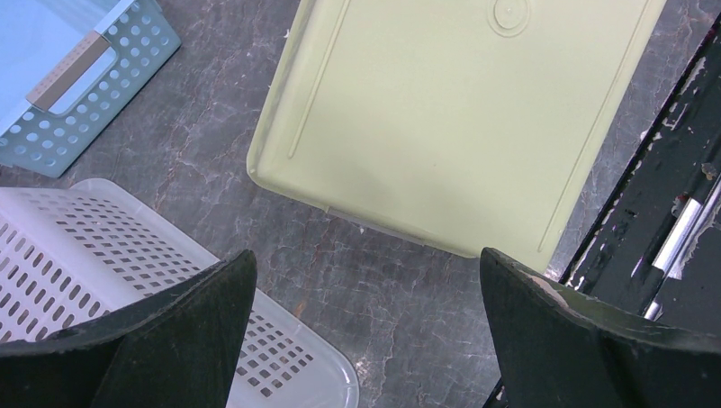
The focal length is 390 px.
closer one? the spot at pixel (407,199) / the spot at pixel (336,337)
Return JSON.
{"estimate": "spot at pixel (407,199)"}
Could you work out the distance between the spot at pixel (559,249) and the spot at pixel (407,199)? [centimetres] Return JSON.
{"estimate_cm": 18.4}
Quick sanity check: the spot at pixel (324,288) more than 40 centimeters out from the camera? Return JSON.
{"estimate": false}
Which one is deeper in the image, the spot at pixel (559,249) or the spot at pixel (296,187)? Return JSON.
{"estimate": "spot at pixel (559,249)"}
